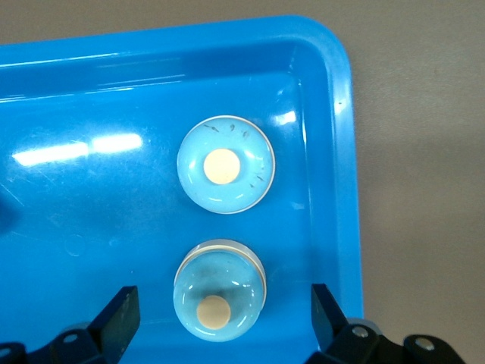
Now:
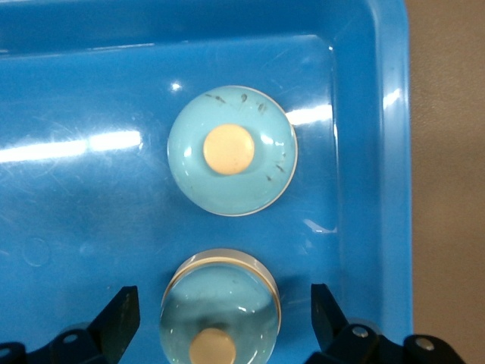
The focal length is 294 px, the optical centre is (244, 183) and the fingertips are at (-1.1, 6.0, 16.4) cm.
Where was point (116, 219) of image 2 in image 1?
[137, 218]
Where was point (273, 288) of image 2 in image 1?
[258, 267]
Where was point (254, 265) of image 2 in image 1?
[244, 250]
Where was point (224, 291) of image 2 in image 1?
[221, 269]
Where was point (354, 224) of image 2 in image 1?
[319, 213]
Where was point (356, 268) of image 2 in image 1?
[322, 247]
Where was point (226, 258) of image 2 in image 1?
[223, 245]
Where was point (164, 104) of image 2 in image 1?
[173, 128]
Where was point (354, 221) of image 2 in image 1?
[319, 211]
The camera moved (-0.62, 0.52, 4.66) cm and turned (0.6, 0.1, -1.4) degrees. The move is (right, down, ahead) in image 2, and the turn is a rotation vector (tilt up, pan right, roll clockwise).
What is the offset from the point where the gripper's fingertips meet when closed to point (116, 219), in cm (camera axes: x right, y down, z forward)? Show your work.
Match in image 1: (137, 218)
Lens distortion: small
Without the rotation = (137, 218) rotated by (-0.6, -0.1, 1.4) degrees = (135, 219)
Shift in x = 135 - 116 = 19 px
Pixels from centre = 135 - 244 = -109 px
Depth = (focal length · move right - pixels from centre · move ahead) / shift = (294 · (-0.62) - (-109) · 4.66) / 19 = (-182.28 - (-507.94)) / 19 = 325.66 / 19 = 17.1 cm
Right of the camera = (x - centre x) · depth / focal length = (116 - 244) · 17.1 / 294 = -7.4 cm
Down from the camera = (y - centre y) · depth / focal length = (219 - 183) · 17.1 / 294 = 2.1 cm
From the fingertips = (right, down, depth) - fingertips = (-7.4, 2.1, 17.1) - (-1.1, 6.0, 16.4) = (-6.3, -3.9, 0.7) cm
Would the fingertips close on that exact spot? no
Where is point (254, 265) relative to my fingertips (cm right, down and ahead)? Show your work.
Match in image 1: (244, 250)
Lens distortion: small
Without the rotation = (244, 250) rotated by (-0.6, -0.1, 1.4) degrees = (242, 253)
Shift in x = 242 - 254 = -12 px
Pixels from centre = 242 - 244 = -2 px
Depth = (focal length · move right - pixels from centre · move ahead) / shift = (294 · (-0.62) - (-2) · 4.66) / (-12) = (-182.28 - (-9.32)) / (-12) = -172.96 / (-12) = 14.4 cm
Right of the camera = (x - centre x) · depth / focal length = (254 - 244) · 14.4 / 294 = 0.5 cm
Down from the camera = (y - centre y) · depth / focal length = (265 - 183) · 14.4 / 294 = 4.0 cm
From the fingertips = (right, down, depth) - fingertips = (0.5, 4.0, 14.4) - (-1.1, 6.0, 16.4) = (1.6, -2.0, -2.0) cm
Would the fingertips close on that exact spot? no
